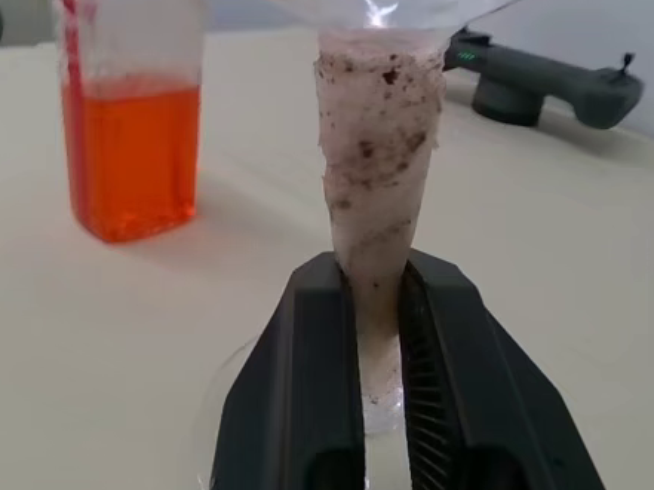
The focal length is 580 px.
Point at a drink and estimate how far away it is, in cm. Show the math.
Pixel: (129, 125)
Edges: (129, 76), (142, 236)
Size in pixels = √((142 - 129)² + (236 - 76)²) = 161 px
Actual size ≈ 7.7 cm
Depth = focal length × actual size / size in pixels = 580 × 7.7 / 161 = 27.7 cm
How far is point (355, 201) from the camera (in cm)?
7.8
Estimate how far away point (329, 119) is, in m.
0.075
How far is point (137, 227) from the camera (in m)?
0.282
